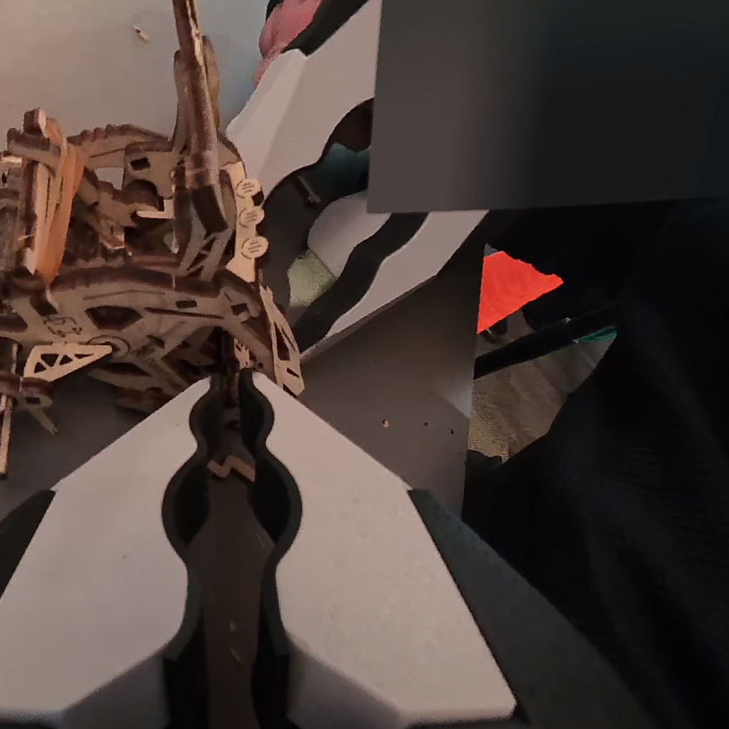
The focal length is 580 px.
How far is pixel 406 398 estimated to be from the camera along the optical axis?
0.27 m

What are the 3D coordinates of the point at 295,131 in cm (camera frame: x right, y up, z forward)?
(-2.1, 6.1, 16.6)

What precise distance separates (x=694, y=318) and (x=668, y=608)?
0.11 m

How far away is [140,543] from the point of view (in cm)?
7.7

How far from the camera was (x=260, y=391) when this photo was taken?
11.9 cm

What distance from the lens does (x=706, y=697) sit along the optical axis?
161 mm

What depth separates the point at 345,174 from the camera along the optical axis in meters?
0.30

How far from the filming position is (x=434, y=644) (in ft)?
0.23

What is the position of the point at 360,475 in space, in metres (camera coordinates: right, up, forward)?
(-0.002, -0.020, 0.099)

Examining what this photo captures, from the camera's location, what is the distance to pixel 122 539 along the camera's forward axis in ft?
0.25

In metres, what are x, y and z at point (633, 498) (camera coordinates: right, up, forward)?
(0.083, -0.046, 0.207)

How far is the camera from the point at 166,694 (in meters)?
0.06

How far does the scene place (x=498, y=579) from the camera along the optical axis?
0.268 feet
